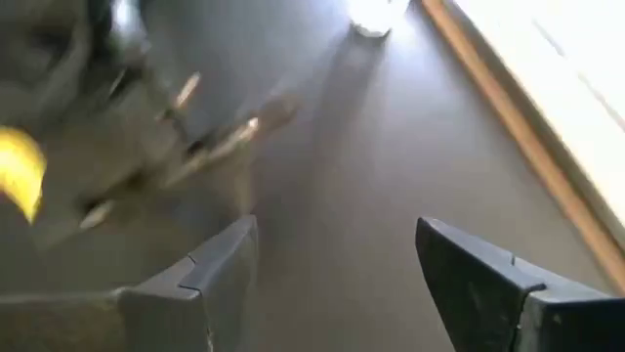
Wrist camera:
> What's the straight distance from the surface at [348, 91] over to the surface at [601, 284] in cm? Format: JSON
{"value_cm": 31.9}
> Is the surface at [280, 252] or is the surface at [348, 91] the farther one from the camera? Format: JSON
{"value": "surface at [348, 91]"}
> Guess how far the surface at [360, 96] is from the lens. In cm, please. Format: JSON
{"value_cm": 37.5}
